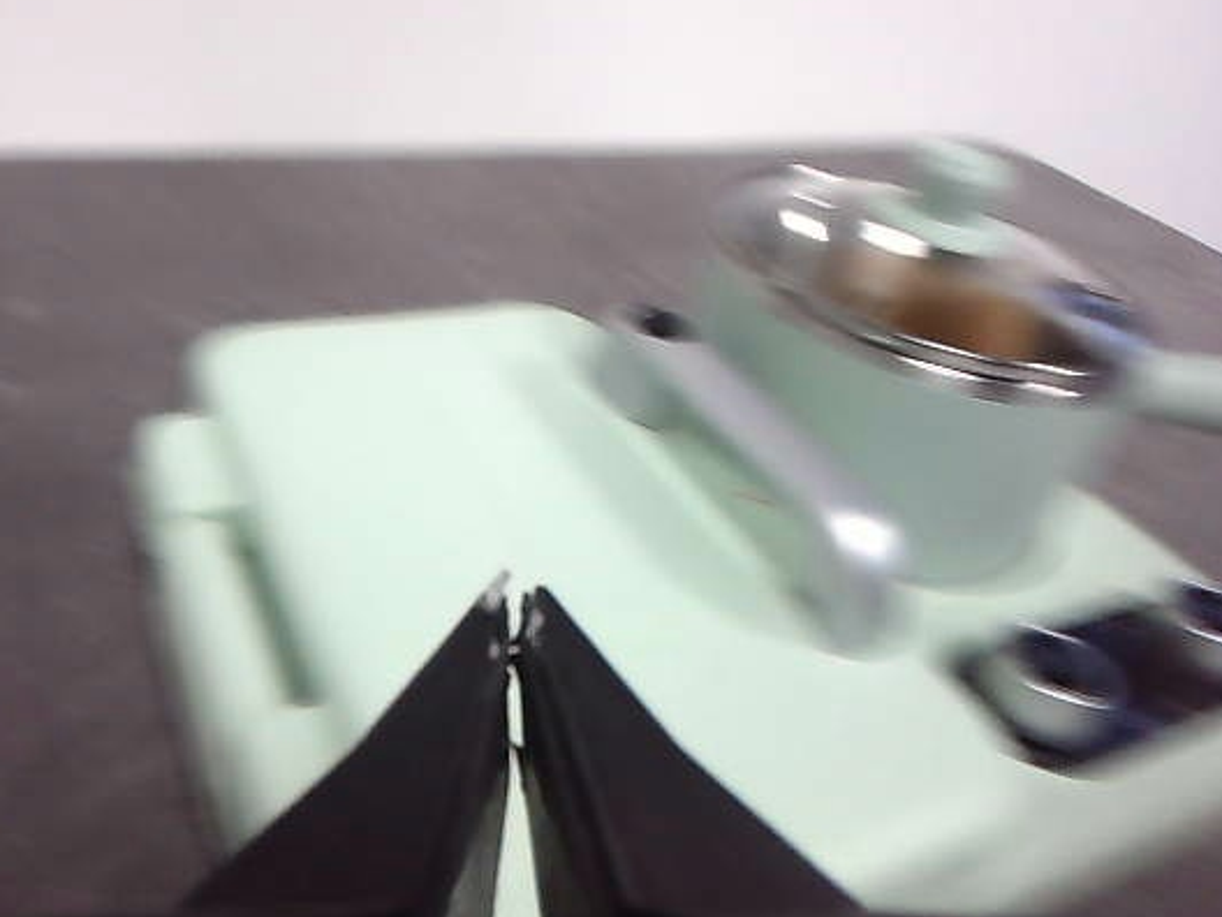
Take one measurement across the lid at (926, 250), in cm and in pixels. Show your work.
True size ≈ 14.2 cm
Edge pixels: (778, 173), (1127, 356)
Size in the image = √((1127 - 778)² + (356 - 173)²) = 394 px
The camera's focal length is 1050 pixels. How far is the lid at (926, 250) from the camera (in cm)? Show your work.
Distance from the camera = focal length × true size / size in the image = 1050 × 14.2 / 394 = 37.8 cm
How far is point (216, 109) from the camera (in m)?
0.71
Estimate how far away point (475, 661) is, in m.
0.10
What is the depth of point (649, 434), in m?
0.36
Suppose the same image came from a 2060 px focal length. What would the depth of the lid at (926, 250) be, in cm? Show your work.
Distance from the camera = focal length × true size / size in the image = 2060 × 14.2 / 394 = 74.2 cm
